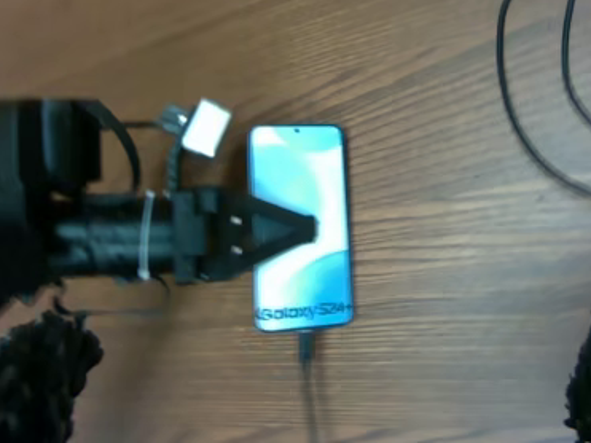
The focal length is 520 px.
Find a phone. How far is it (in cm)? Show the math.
Pixel: (297, 150)
Opposite edges: (296, 124), (304, 328)
Size in the image = √((304 - 296)² + (328 - 124)²) = 204 px
True size ≈ 16.3 cm
Distance = focal length × true size / size in the image = 520 × 16.3 / 204 = 41.5 cm
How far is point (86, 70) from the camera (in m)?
0.576
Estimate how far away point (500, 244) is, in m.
0.372
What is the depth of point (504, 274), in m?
0.368
